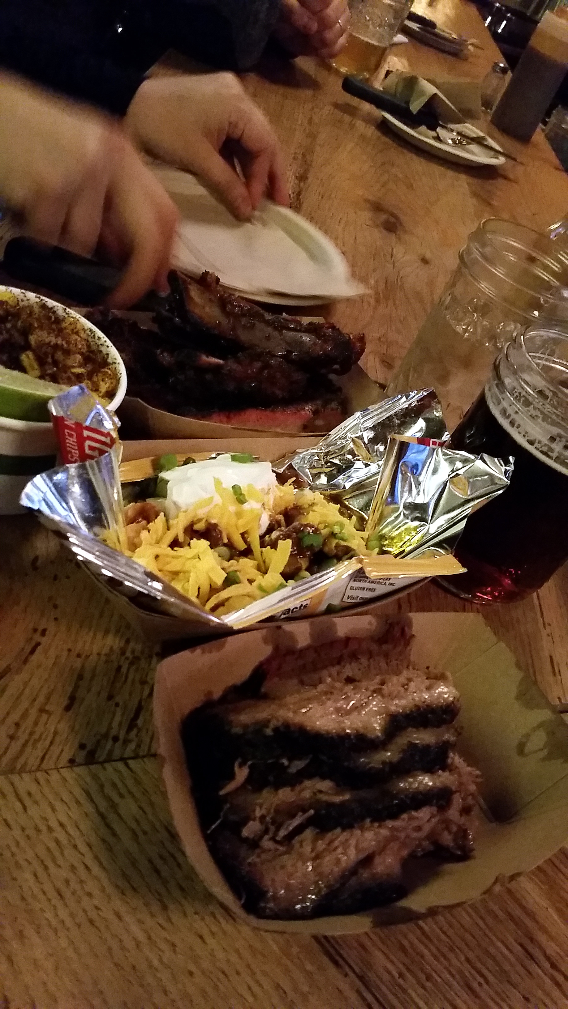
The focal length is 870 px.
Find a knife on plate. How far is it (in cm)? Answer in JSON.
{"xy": [410, 115], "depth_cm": 90.2}
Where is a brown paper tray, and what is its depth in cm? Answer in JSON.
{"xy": [205, 429], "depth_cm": 41.1}
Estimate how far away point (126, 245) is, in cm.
46.5
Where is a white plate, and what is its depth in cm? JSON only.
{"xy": [252, 245], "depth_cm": 58.6}
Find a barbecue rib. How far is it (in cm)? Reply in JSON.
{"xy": [231, 360], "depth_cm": 44.0}
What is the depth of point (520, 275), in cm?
47.3
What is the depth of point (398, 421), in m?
0.422
